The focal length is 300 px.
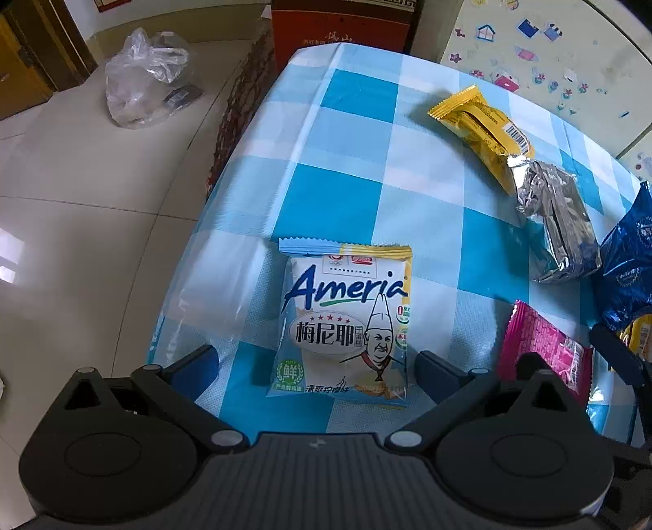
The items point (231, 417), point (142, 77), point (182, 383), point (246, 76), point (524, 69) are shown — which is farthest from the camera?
point (246, 76)

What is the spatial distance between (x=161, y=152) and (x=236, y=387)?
543 mm

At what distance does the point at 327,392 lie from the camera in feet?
0.421

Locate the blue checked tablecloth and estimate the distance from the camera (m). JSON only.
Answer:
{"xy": [338, 135], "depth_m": 0.185}

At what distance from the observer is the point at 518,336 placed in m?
0.139

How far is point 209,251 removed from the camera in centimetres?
16.2

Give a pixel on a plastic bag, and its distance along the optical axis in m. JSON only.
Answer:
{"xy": [142, 77], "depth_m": 0.403}

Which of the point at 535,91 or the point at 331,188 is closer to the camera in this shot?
the point at 331,188

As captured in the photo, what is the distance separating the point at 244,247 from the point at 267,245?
0.50 inches

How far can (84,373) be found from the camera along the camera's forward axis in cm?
7.7

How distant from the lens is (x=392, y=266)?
148mm

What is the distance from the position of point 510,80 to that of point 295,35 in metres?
0.322

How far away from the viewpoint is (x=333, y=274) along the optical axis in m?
0.143

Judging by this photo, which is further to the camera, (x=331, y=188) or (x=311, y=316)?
(x=331, y=188)

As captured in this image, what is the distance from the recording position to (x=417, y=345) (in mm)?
148

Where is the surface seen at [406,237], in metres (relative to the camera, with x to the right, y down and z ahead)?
(0.050, -0.024, 0.165)

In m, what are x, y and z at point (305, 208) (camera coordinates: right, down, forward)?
(-0.007, -0.040, 0.168)

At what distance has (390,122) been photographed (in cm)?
18.9

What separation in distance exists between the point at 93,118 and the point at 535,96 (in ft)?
2.960
